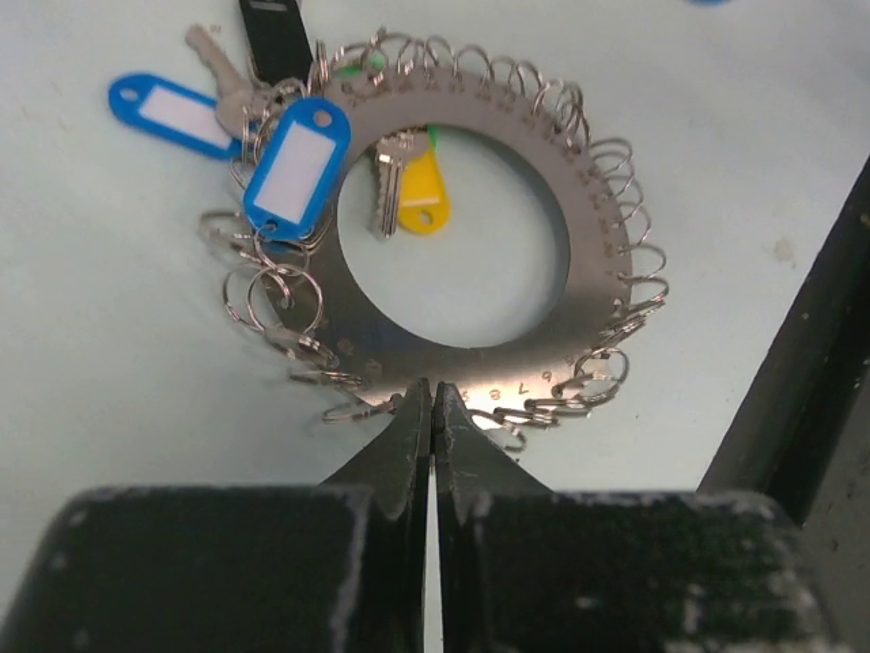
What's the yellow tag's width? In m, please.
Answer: 0.016
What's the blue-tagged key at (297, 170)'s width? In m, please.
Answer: 0.025
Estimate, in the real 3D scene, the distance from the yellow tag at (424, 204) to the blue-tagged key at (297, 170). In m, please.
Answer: 0.047
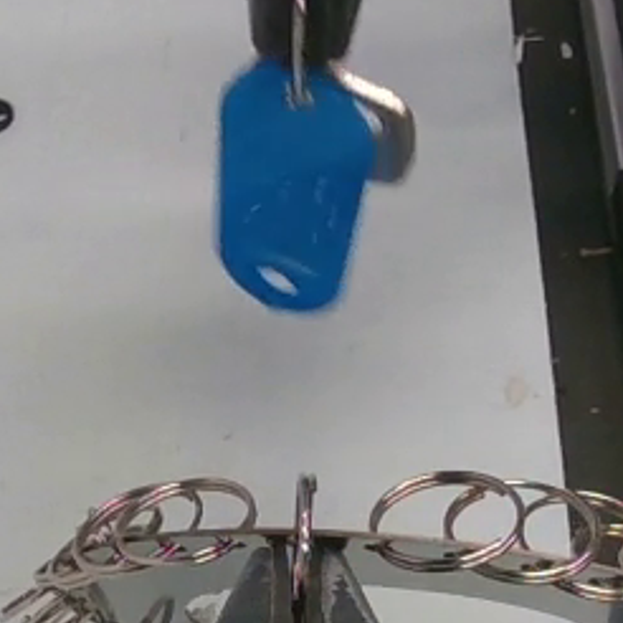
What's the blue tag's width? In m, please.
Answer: 0.018
